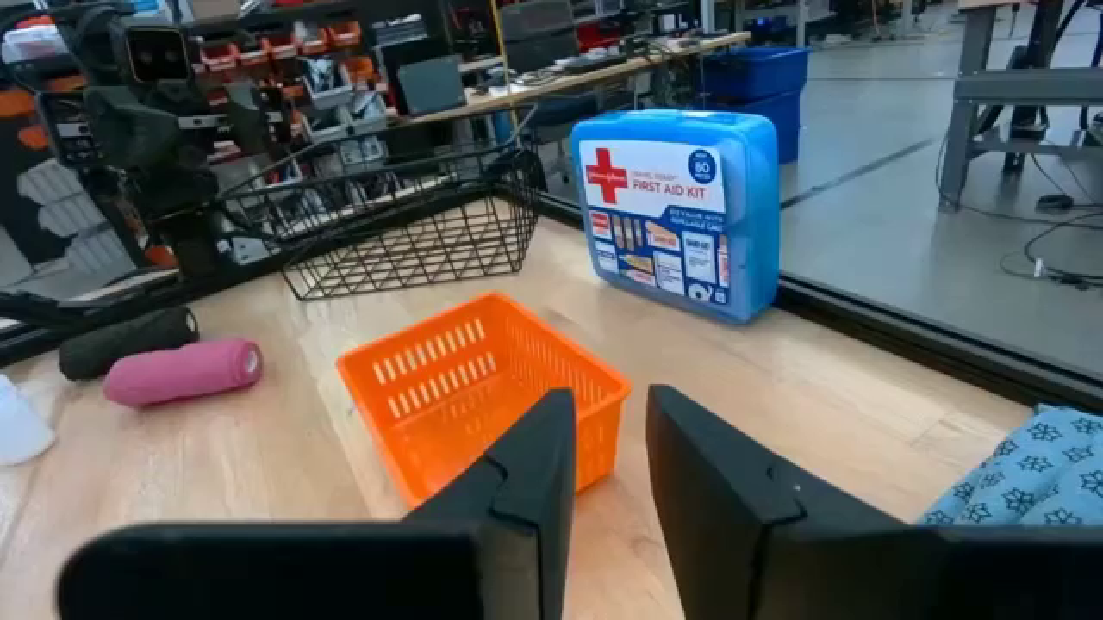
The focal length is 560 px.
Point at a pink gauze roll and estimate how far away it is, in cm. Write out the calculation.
Location: (212, 367)
Edges: (178, 348), (186, 397)
Apparent size = √((186 − 178)² + (397 − 348)²) = 50 px
Physical size ≈ 3.9 cm
Distance from the camera = focal length × physical size ÷ apparent size = 560 × 3.9 ÷ 50 = 43.7 cm
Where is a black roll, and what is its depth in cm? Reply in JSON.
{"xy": [162, 329], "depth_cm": 50.1}
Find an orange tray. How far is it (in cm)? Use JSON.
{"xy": [445, 379], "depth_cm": 36.4}
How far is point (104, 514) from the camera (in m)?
0.335
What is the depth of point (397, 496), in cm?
30.0
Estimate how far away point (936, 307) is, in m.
1.736
